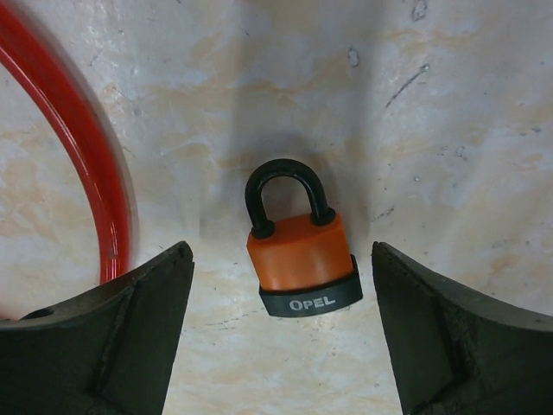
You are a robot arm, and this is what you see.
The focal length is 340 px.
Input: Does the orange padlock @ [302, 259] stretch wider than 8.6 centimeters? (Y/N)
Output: N
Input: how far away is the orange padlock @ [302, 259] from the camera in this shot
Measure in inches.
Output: 5.5 inches
